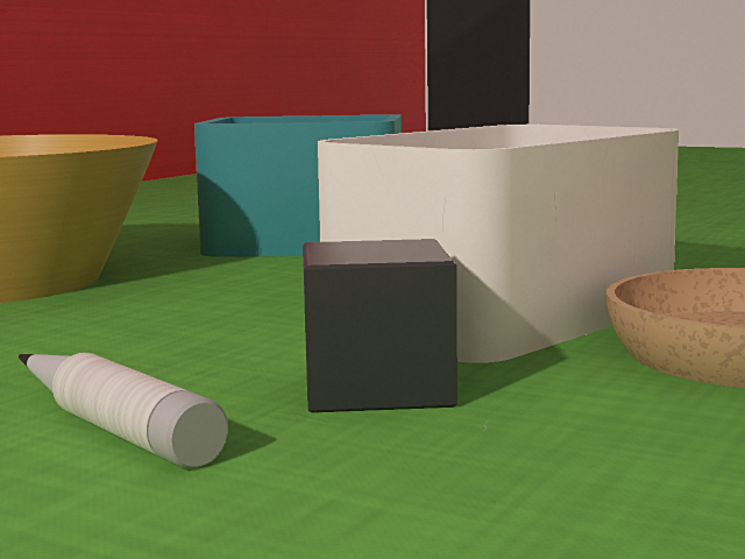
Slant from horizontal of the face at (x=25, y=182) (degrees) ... 65
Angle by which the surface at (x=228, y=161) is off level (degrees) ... 90
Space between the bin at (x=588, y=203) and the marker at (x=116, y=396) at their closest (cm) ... 10.7
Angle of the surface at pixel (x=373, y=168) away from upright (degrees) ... 0
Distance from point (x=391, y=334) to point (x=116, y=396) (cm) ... 8.0
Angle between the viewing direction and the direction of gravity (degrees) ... 79
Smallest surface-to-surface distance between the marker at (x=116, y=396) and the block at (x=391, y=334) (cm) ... 3.8
